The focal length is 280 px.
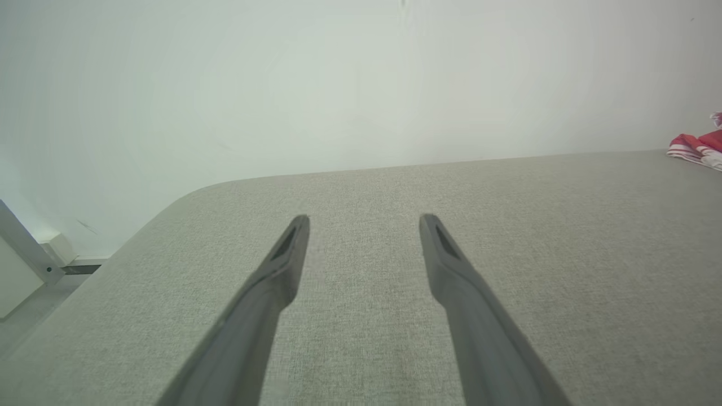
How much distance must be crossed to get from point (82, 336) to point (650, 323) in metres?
0.459

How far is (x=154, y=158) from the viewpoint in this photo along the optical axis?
0.626m

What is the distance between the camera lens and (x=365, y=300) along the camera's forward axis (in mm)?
224

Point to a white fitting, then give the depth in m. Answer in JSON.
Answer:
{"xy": [58, 249], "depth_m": 0.736}

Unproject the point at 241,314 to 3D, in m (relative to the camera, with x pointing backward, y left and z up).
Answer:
(-0.066, 0.029, -0.024)

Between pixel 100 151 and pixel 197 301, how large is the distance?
0.642 meters

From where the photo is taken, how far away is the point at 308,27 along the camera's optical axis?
1.635 feet

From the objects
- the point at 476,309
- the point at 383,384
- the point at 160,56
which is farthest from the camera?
the point at 160,56

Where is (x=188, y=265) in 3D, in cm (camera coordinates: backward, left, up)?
(-28.6, 18.4, -5.4)

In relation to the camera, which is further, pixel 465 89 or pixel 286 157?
pixel 286 157

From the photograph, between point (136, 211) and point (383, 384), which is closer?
point (383, 384)

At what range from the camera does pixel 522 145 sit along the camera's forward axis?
61.0cm

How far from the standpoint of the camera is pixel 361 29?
0.500 m

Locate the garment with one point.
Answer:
[697, 148]

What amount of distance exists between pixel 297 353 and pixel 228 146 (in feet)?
1.803

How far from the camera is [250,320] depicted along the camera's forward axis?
6.5 cm

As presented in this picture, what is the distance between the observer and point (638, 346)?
0.175m

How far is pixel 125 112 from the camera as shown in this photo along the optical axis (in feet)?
1.881

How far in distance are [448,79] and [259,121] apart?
39.9cm
